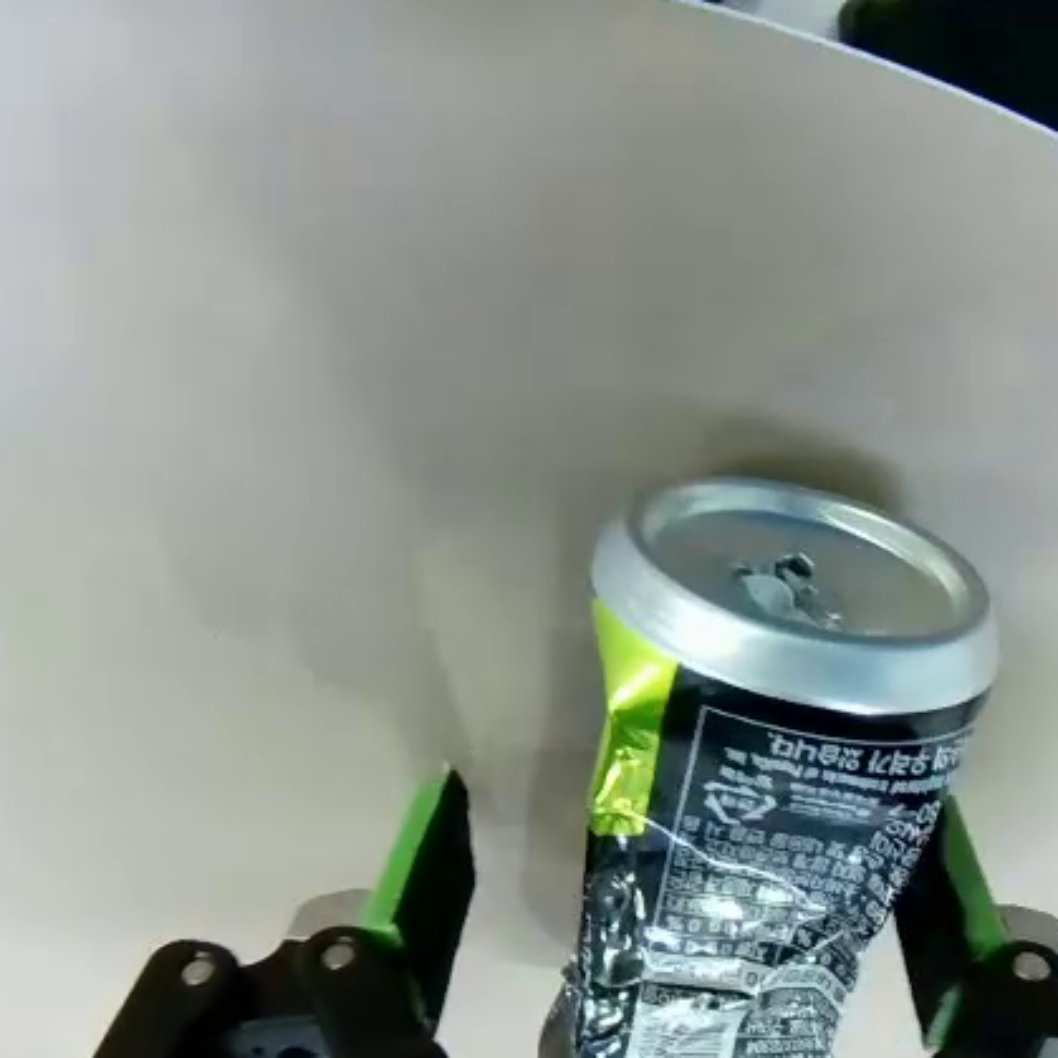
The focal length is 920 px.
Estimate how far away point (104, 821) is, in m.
0.160
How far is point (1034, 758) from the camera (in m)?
0.154
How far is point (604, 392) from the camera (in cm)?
12.2
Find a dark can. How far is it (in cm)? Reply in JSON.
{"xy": [796, 645], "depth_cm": 9.1}
